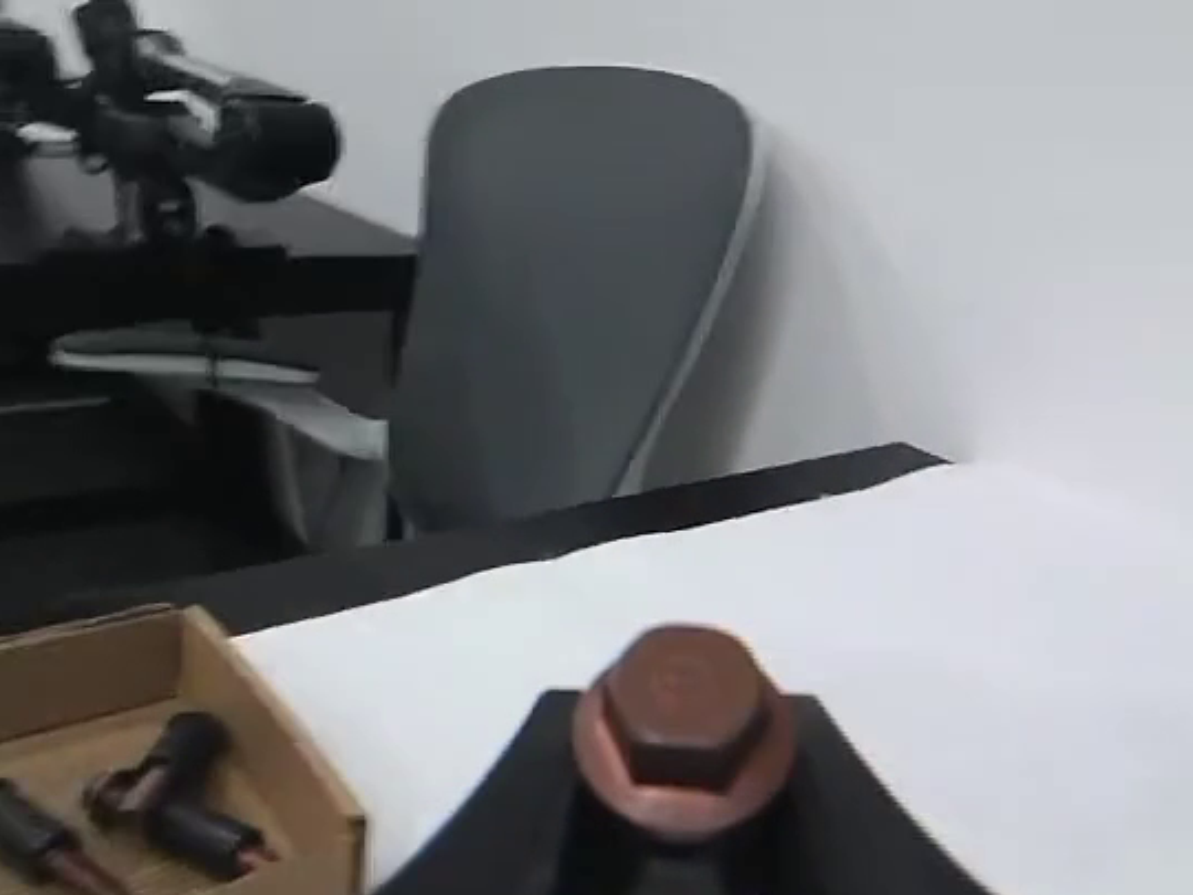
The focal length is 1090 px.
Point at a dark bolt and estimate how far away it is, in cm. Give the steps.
Pixel: (681, 697)
Edge pixels: (603, 700), (768, 714)
Size in pixels = √((768 − 603)² + (714 − 700)²) = 166 px
Real size ≈ 1.5 cm
Depth = focal length × real size ÷ size in pixels = 1090 × 1.5 ÷ 166 = 9.8 cm
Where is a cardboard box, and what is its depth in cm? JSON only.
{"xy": [62, 706], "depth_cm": 40.7}
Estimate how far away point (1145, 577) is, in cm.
64.9
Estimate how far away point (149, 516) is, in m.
2.02
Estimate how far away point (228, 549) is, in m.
1.98
